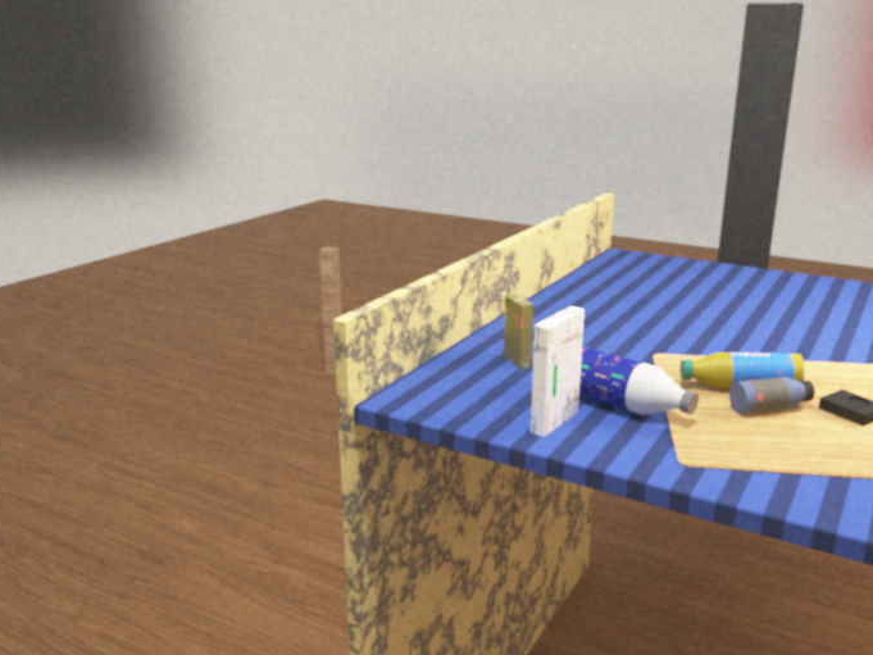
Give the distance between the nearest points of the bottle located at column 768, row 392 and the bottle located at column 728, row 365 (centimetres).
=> 1.5 centimeters.
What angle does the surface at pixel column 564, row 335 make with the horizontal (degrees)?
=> 90°.
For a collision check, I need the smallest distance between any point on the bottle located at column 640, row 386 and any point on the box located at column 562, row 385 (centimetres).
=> 2.3 centimeters.
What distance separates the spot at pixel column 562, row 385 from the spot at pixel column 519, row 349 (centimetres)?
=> 20.4 centimeters.
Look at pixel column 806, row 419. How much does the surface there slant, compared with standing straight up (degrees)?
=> 90°.
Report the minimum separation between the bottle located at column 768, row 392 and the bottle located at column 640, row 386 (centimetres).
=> 7.0 centimeters.
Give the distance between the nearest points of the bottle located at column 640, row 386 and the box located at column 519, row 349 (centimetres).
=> 8.2 centimeters.
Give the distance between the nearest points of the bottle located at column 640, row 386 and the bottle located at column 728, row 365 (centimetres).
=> 6.9 centimeters.
